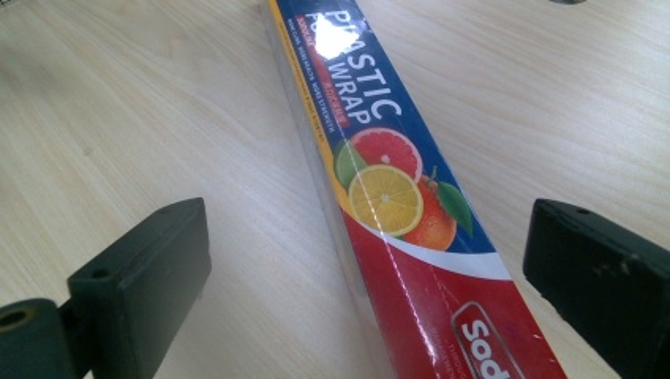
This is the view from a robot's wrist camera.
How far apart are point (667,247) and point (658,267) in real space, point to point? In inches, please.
~6.4 inches.
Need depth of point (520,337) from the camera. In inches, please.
~4.4 inches.
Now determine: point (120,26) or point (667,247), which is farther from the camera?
Point (120,26).
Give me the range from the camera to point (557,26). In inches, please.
~10.4 inches.
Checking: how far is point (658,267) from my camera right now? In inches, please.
~2.4 inches.
